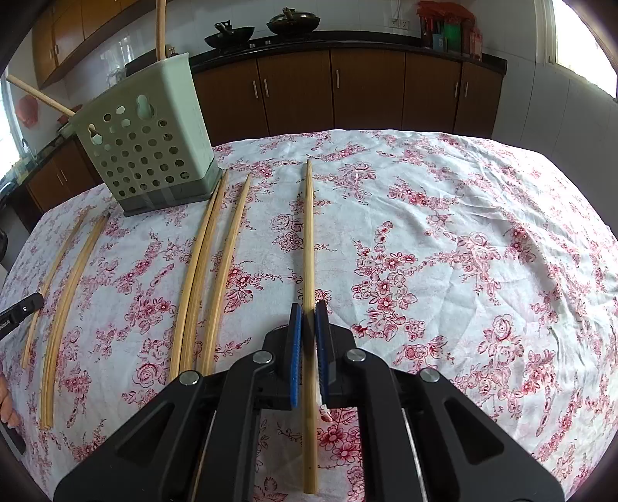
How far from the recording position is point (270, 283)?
0.149 m

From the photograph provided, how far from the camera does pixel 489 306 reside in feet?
0.391

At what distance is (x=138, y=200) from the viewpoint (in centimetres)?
21.2

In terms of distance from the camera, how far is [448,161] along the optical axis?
9.51 inches

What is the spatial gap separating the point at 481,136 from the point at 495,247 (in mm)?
1719

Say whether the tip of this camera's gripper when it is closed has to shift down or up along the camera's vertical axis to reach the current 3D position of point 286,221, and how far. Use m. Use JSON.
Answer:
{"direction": "up", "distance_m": 0.060}

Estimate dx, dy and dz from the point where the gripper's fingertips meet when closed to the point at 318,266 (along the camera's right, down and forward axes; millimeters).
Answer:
(6, -26, 26)

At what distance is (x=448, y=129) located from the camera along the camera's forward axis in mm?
1214

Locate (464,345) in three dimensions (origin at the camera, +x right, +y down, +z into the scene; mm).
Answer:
(89, 54, 107)

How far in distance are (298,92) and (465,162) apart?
3.796ft

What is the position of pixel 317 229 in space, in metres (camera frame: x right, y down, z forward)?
(0.007, -0.016, 0.179)

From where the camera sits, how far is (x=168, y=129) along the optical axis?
0.157 meters

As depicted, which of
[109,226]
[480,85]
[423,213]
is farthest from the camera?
[480,85]

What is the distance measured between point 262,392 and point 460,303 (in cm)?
12.5

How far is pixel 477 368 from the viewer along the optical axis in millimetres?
96

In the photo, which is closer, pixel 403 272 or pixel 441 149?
pixel 403 272

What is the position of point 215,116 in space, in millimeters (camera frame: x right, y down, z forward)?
(-538, -776, 1144)

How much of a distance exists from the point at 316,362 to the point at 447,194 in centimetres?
19.1

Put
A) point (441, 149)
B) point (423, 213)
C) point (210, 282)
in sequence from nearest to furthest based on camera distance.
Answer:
point (210, 282) < point (423, 213) < point (441, 149)

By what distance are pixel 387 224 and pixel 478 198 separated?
0.115 m

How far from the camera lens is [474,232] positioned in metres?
0.162

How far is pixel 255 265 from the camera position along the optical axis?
160 mm

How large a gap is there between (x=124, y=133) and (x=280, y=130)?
1.260 meters

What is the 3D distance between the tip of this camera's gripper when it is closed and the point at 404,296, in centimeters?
5.8

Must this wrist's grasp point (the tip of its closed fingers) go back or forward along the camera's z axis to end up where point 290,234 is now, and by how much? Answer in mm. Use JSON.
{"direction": "forward", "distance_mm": 49}

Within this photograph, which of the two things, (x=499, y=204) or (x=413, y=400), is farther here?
(x=499, y=204)

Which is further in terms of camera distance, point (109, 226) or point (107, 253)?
point (109, 226)
